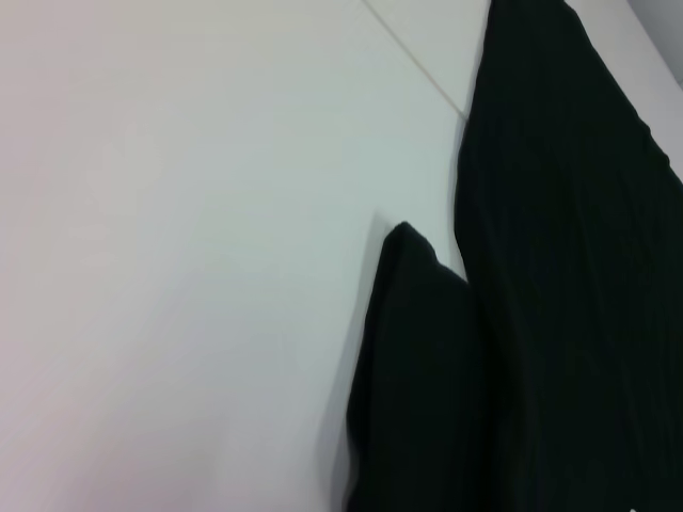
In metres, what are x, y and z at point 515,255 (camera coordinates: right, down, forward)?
(0.093, -0.002, 0.336)

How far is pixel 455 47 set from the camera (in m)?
0.390

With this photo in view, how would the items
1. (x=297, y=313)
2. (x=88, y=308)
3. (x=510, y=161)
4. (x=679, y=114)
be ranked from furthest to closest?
(x=679, y=114) → (x=510, y=161) → (x=297, y=313) → (x=88, y=308)

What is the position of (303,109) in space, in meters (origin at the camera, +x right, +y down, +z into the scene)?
(-0.012, -0.059, 0.255)

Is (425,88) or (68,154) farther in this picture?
(425,88)

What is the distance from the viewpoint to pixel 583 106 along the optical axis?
20.57 inches

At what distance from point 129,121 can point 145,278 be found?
4.9 centimetres

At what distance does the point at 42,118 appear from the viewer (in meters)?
0.168

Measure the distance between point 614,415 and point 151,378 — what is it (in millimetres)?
281

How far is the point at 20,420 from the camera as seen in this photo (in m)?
0.138

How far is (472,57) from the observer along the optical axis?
1.329ft

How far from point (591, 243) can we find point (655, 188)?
21.2cm

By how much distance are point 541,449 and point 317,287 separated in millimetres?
127

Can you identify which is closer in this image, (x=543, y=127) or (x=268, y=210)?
(x=268, y=210)

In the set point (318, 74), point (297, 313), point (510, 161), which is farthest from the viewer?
point (510, 161)

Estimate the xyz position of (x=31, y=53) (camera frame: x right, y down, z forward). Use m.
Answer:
(-0.080, -0.054, 0.173)

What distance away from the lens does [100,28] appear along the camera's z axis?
19.4 cm

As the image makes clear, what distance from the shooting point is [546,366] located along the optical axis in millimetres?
312

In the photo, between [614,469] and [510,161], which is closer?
[614,469]

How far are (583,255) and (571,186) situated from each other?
56 millimetres

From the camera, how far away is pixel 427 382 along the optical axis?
0.246 m

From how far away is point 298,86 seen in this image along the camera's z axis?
10.13 inches

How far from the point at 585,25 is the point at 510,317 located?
1.526ft
